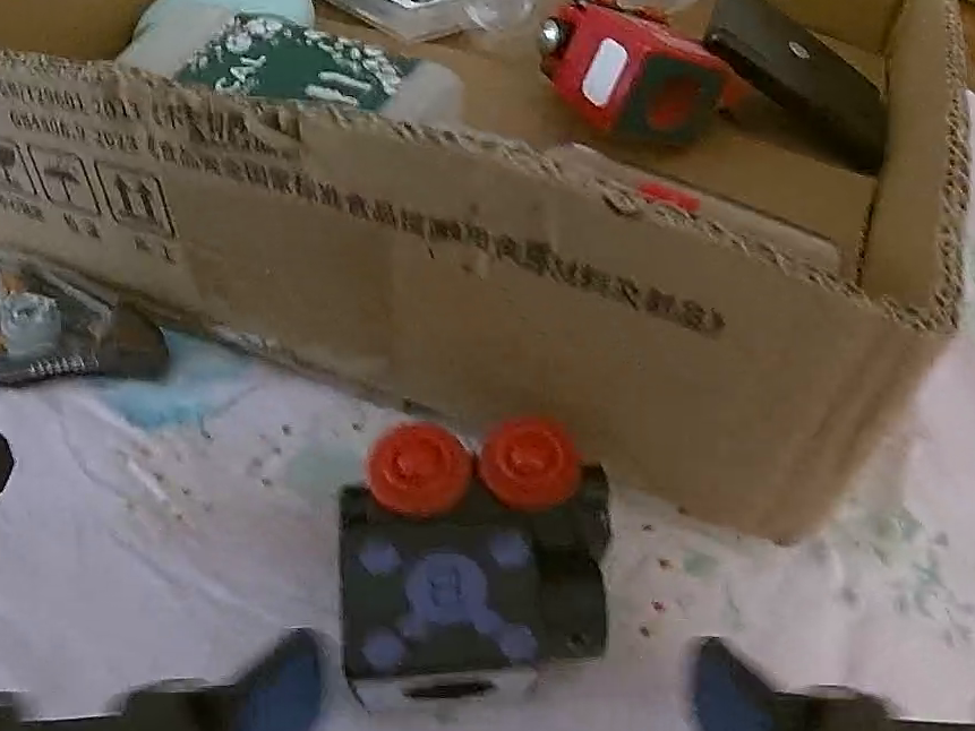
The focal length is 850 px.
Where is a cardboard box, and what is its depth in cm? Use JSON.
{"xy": [478, 278], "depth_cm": 14.8}
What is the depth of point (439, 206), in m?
0.137
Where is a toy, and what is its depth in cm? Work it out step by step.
Position in the image: (471, 565)
Edges: (341, 568), (600, 558)
Size in pixels = sqrt((600 - 341)**2 + (568 - 558)**2) = 259 px
Actual size ~ 4.8 cm
Distance from the camera = focal length * actual size / size in pixels = 850 * 4.8 / 259 = 15.8 cm
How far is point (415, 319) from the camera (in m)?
0.164
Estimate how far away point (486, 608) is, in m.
0.144
